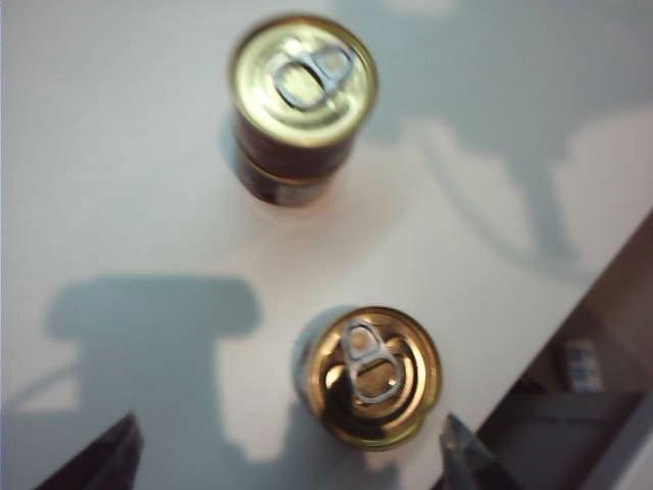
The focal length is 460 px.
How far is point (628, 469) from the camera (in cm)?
24.3
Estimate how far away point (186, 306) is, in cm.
20.4
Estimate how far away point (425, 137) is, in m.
0.250
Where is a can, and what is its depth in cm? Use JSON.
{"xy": [368, 373], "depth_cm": 17.8}
